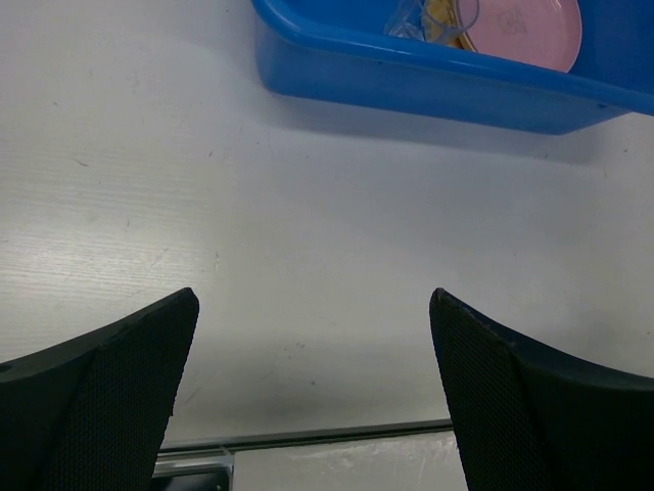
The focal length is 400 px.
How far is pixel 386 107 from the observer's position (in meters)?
0.462

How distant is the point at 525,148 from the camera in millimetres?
548

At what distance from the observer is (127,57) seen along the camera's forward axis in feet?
1.252

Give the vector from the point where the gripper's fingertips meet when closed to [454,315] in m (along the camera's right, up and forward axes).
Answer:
(0.043, -0.003, -0.032)

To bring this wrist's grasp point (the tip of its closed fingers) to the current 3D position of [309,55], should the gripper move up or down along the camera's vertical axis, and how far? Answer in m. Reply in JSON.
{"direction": "up", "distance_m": 0.183}

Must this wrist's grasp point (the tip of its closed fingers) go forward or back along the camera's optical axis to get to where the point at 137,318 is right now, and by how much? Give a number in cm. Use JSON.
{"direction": "back", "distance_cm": 3.8}

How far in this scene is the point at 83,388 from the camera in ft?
0.263

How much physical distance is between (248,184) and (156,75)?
137 mm

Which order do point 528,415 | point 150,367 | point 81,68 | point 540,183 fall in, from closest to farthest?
point 528,415 → point 150,367 → point 81,68 → point 540,183

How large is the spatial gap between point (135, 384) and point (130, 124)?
34.0cm

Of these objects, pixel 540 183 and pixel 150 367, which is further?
pixel 540 183

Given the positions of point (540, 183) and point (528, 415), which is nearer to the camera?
point (528, 415)

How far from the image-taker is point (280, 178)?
1.370 ft

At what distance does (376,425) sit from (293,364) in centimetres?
11.1

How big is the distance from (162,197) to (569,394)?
37.4cm

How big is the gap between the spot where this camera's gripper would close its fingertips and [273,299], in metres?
0.254

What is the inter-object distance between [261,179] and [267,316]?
5.44 inches

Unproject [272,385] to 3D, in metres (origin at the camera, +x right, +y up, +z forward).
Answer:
(-0.053, -0.130, 0.385)

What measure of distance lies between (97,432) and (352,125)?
1.378 feet

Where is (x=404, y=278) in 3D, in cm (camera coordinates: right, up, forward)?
(8.7, -3.3, 45.1)

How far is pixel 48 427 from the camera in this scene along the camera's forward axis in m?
0.070

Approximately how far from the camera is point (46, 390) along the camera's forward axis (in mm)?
70

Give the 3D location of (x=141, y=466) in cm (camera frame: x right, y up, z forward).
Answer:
(-4.9, -5.7, 10.5)

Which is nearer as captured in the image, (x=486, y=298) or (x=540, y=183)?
(x=486, y=298)

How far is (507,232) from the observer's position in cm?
51.4

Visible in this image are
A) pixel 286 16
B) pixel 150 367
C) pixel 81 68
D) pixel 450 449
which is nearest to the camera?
pixel 150 367

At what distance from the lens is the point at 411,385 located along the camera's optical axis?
43.6 centimetres
